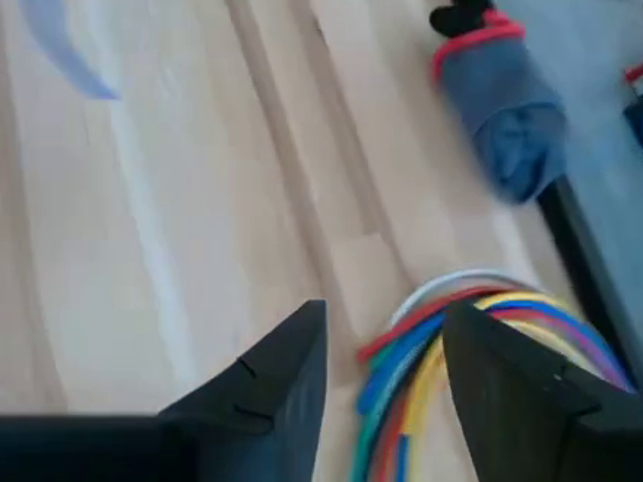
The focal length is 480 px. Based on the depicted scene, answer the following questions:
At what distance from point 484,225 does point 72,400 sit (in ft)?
0.798

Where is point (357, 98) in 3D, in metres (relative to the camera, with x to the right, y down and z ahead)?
(0.022, -0.087, 0.284)

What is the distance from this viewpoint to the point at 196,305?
19.7 centimetres

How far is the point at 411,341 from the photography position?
0.230m

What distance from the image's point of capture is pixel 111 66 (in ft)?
0.707

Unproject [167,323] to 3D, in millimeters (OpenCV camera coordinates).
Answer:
(-61, 33, 189)

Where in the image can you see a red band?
[485, 35]

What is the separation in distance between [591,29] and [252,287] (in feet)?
9.664

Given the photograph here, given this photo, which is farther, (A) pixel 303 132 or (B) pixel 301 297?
(A) pixel 303 132

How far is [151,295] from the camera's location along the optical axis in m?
0.190

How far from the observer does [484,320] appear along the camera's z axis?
0.288 feet

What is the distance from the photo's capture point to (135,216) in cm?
19.8

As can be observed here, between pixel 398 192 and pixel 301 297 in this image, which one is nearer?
pixel 301 297

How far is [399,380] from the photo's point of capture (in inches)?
8.71

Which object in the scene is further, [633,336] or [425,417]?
[633,336]

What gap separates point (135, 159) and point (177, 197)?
0.078 ft

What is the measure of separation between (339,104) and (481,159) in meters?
0.111

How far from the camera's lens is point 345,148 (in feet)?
0.871
